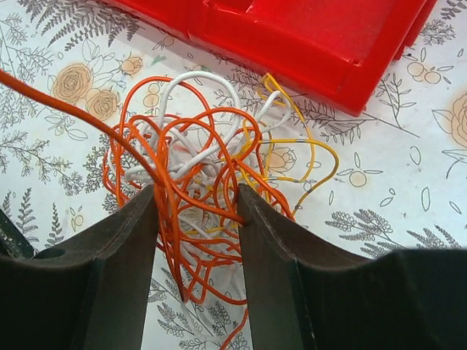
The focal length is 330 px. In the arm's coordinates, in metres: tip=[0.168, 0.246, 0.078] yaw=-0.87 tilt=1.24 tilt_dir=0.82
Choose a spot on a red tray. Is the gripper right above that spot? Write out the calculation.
Red tray: pixel (320, 15)
Spot straight below the gripper: (217, 205)
Offset right in the image ~ 0.068 m
Offset up in the image ~ 0.133 m
Image right, in the arm's axes = (cos(yaw), sin(yaw)) = (cos(-0.87), sin(-0.87)) = (0.645, -0.764)
Image up, in the arm's axes = (-sin(yaw), cos(yaw)) = (0.764, 0.645)
Move = offset right * image right + offset up * image up = 0.068 * (0.645, -0.764) + 0.133 * (0.764, 0.645) = (0.145, 0.034) m
New position = tip + move = (0.168, 0.246) + (0.145, 0.034) = (0.313, 0.280) m
Length of the move = sqrt(0.145**2 + 0.034**2) = 0.149 m
Lined up (within 0.02 m)? 0.149 >= 0.02, so no
